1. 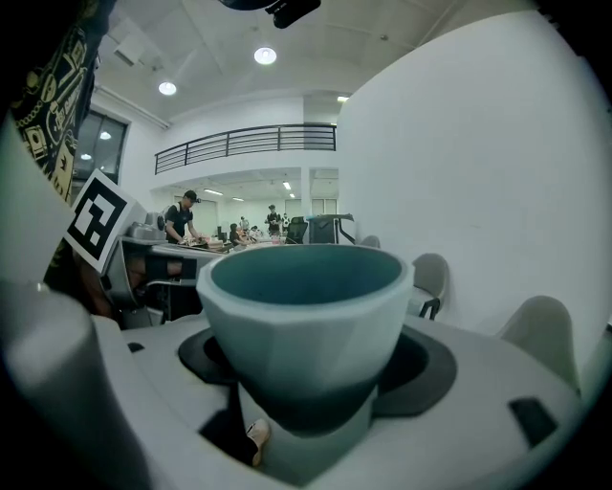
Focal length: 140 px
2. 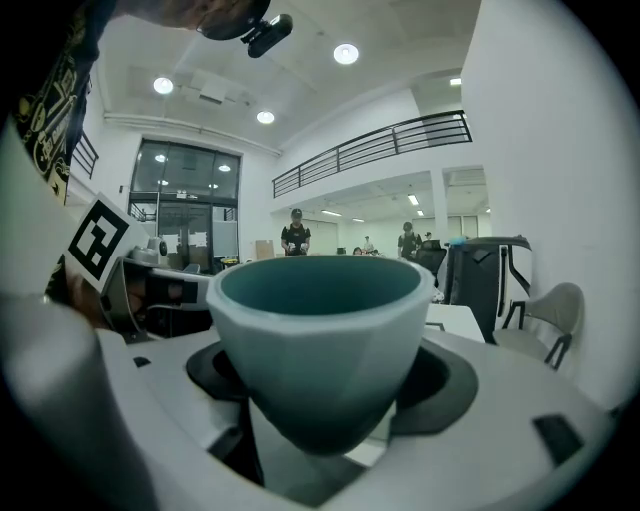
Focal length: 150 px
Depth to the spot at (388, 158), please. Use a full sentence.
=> The camera sees the spot at (388, 158) at a depth of 275 cm.
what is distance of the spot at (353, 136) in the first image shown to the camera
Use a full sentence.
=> The estimated depth of the spot at (353, 136) in the first image shown from the camera is 223 cm.
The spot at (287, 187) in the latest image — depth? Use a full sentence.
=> The spot at (287, 187) in the latest image has a depth from the camera of 527 cm.
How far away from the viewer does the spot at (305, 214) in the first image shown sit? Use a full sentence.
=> The spot at (305, 214) in the first image shown lies at roughly 361 cm from the camera.
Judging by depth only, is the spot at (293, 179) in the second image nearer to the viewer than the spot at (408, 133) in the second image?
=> No
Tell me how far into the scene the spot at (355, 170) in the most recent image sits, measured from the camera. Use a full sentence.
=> The camera depth at the spot at (355, 170) in the most recent image is 331 cm.
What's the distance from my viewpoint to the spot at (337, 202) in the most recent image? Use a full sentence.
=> The spot at (337, 202) in the most recent image is at a depth of 495 cm.
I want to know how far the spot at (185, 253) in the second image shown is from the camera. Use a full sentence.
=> The distance from the camera to the spot at (185, 253) in the second image shown is 391 cm.
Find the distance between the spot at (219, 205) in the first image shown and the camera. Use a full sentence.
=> From where the picture was taken, the spot at (219, 205) in the first image shown is about 681 cm away.
